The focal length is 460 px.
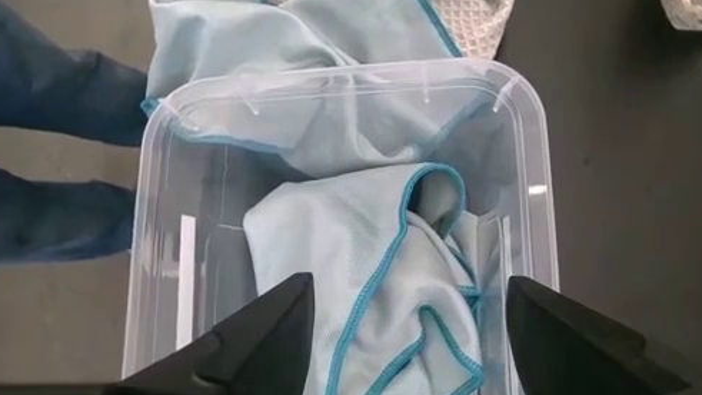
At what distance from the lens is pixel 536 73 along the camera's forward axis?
34.9 cm

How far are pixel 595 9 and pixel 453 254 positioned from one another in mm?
230

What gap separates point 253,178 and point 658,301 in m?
0.28

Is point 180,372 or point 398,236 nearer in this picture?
point 180,372

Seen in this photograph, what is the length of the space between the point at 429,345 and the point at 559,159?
0.557ft

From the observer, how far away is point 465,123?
0.23 m

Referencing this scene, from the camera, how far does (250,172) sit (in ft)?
0.95

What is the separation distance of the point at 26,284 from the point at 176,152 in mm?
1447

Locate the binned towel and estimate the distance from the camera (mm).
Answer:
(369,308), 247 mm

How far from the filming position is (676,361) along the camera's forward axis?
64 mm

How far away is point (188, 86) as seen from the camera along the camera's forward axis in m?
0.22

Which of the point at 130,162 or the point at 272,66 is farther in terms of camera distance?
the point at 130,162

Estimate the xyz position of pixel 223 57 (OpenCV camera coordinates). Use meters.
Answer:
(-0.079, -0.087, 0.294)

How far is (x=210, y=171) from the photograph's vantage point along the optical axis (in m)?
0.25

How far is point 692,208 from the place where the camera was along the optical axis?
30.4 centimetres

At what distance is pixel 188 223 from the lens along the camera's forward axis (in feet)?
0.74

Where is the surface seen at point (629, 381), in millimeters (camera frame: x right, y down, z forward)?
(39, 25, 61)

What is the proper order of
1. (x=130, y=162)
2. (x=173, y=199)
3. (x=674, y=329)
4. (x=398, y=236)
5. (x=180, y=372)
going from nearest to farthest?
1. (x=180, y=372)
2. (x=173, y=199)
3. (x=398, y=236)
4. (x=674, y=329)
5. (x=130, y=162)
